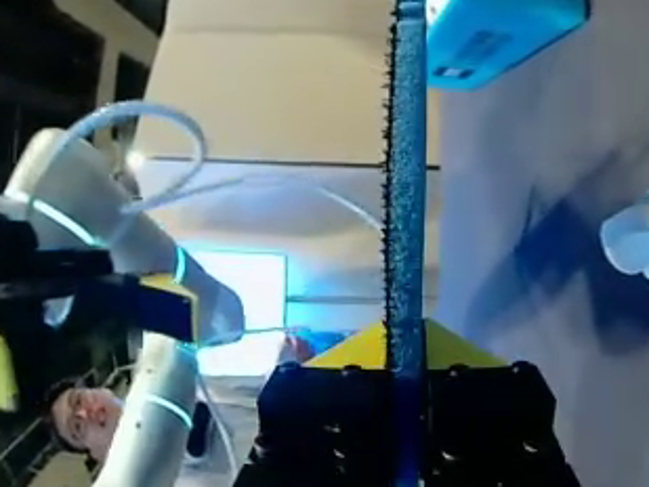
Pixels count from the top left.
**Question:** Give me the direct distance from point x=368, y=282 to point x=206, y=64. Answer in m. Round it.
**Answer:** 1.27 metres

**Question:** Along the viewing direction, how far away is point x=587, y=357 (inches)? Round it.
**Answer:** 15 inches

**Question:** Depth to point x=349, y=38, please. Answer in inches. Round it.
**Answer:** 75 inches

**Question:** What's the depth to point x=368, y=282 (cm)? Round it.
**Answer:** 204 centimetres

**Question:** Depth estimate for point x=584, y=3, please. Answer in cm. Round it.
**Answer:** 33 centimetres

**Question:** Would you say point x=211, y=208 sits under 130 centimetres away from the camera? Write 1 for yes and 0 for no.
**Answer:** 0

